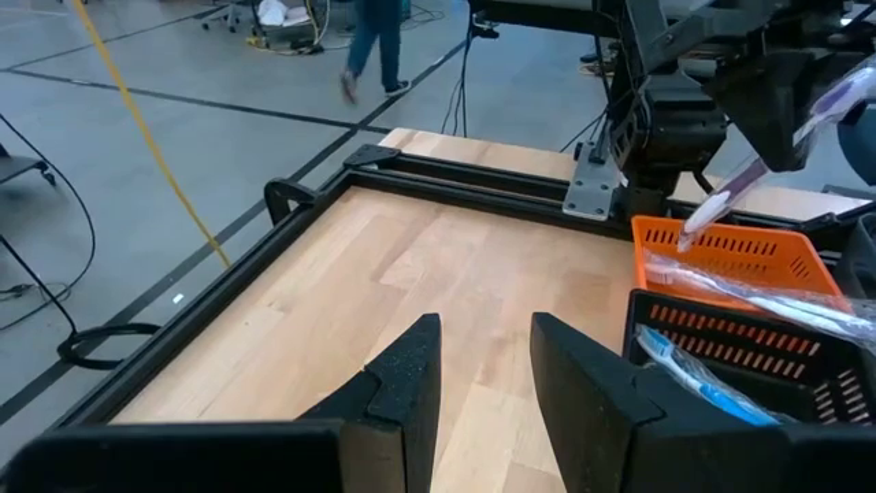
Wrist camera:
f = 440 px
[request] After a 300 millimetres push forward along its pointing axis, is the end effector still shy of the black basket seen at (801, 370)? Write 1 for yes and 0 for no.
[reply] 0
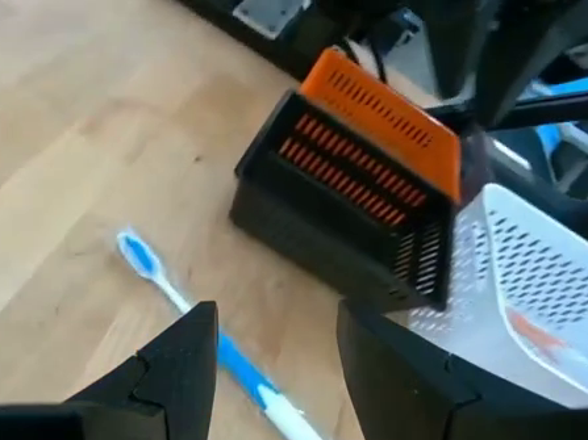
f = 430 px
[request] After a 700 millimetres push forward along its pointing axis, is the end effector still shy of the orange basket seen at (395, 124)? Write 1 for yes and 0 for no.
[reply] 0
